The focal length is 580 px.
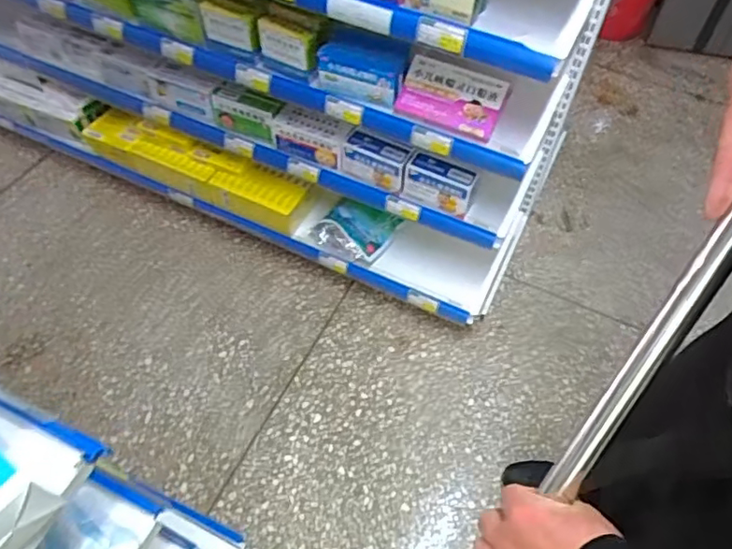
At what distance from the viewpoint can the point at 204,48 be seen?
1.03m

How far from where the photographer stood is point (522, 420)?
49.20 inches

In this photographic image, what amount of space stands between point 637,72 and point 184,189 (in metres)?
1.72

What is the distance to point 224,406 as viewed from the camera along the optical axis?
124.9 centimetres

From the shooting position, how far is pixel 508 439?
1226 mm

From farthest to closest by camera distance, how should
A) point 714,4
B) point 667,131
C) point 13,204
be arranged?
point 714,4
point 667,131
point 13,204

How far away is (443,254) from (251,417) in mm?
545

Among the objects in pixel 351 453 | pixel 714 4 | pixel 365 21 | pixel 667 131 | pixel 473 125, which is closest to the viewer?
pixel 365 21

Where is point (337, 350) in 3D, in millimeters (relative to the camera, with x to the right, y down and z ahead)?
(-65, 172, 1327)

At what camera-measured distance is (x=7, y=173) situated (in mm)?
1549

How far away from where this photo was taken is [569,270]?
149.9cm

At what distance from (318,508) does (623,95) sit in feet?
5.64

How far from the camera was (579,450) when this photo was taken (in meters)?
0.43

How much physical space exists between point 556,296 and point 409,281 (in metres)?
0.42

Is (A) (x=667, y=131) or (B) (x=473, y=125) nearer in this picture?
(B) (x=473, y=125)

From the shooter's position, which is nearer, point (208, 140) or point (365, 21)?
point (365, 21)

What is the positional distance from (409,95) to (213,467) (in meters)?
0.81

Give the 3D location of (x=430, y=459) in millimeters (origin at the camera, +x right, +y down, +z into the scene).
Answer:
(133, 379, 1191)

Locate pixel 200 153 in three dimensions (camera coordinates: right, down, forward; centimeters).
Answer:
(-37.2, -27.2, 131.1)

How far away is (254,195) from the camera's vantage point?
1298mm

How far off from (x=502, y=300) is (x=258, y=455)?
0.67 m

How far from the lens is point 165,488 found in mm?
1158

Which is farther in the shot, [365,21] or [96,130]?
[96,130]
